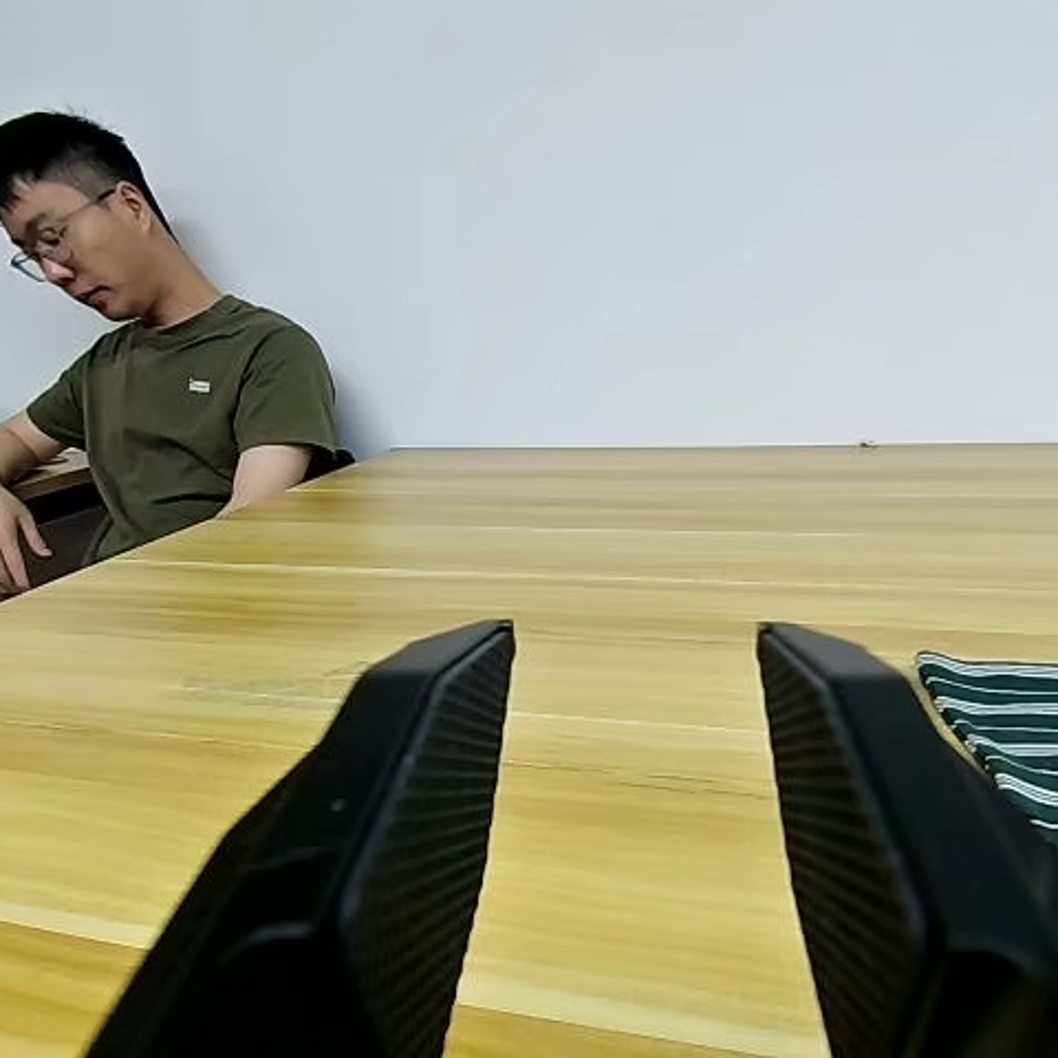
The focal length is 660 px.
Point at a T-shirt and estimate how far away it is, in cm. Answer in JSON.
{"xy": [164, 406], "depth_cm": 87.8}
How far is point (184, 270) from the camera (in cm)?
88.6
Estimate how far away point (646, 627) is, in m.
0.435
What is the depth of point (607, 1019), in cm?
20.4
